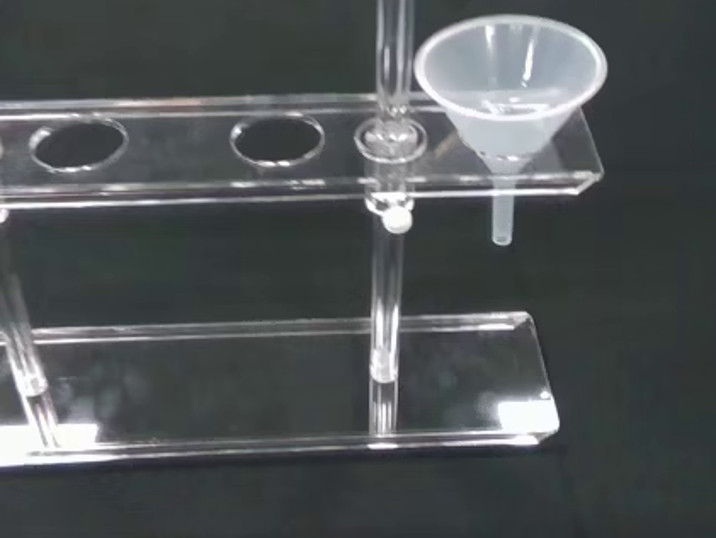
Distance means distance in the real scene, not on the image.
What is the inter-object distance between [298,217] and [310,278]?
2.51 inches

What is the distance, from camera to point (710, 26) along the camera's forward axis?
37.61 inches

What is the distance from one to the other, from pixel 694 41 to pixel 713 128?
0.138m

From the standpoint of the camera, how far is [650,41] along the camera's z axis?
936 millimetres

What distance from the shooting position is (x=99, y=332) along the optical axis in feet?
2.168

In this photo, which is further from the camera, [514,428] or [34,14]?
[34,14]

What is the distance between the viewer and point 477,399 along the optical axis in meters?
0.623

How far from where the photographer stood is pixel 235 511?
568 millimetres

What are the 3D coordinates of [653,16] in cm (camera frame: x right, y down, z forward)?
(27.8, -23.8, 97.0)

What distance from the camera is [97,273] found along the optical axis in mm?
702

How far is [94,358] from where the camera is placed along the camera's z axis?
644 mm

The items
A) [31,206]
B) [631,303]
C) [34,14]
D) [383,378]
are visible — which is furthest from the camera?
[34,14]

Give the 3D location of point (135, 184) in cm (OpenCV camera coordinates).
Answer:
(-10.3, -3.9, 47.7)

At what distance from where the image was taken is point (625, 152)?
81.2 centimetres

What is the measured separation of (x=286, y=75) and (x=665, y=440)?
45.4 centimetres

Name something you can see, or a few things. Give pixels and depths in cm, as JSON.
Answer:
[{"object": "stand", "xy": [233, 385], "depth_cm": 62.9}, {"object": "funnel", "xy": [509, 85], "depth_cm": 50.6}]

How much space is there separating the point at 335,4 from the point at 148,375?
0.479 meters

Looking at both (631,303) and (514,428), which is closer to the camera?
(514,428)
